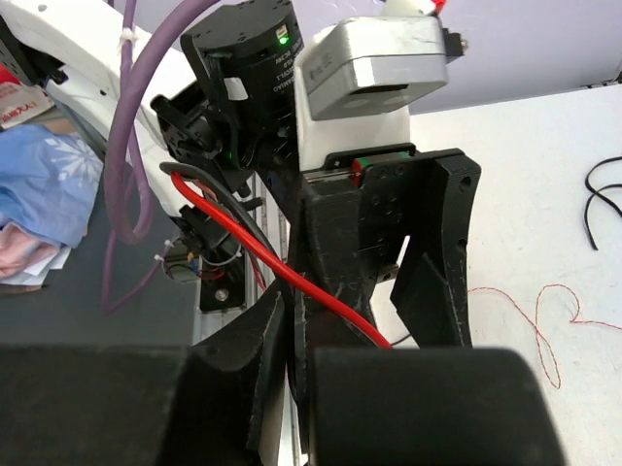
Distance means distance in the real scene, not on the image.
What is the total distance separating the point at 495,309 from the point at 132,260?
567 mm

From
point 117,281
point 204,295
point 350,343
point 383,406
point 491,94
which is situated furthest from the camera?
point 491,94

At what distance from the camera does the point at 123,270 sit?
0.629 meters

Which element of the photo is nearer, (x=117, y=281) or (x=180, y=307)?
(x=180, y=307)

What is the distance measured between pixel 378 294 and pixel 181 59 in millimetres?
389

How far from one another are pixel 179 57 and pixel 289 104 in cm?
14.0

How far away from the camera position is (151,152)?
0.428 meters

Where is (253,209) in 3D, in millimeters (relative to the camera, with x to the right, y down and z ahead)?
(-92, -47, 605)

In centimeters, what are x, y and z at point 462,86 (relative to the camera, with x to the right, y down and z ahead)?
(30.0, -30.2, 75.2)

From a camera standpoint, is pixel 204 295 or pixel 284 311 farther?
pixel 204 295

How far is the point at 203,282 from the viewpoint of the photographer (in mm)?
585

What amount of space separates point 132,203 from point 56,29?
43.0 centimetres

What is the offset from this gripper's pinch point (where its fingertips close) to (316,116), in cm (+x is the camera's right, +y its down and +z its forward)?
(0.8, -6.7, 0.7)

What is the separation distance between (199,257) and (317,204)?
0.464 meters

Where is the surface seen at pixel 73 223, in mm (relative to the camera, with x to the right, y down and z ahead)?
(-425, -27, 673)

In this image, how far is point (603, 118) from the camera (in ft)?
2.213

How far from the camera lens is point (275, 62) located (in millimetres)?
196

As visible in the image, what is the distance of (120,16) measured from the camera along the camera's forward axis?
1.009ft

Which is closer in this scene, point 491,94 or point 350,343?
point 350,343

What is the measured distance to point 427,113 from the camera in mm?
782

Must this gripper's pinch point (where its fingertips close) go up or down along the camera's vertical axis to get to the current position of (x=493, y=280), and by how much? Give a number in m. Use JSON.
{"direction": "down", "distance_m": 0.042}

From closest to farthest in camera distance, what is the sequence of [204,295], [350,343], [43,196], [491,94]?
1. [350,343]
2. [204,295]
3. [43,196]
4. [491,94]

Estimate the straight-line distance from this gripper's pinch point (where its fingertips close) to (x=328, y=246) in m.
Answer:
0.022

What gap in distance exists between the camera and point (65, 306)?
604mm

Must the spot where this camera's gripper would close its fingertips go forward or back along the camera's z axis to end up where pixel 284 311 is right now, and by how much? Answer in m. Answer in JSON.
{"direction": "back", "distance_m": 0.039}

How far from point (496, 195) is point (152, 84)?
534mm

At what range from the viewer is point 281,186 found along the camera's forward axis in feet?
0.759
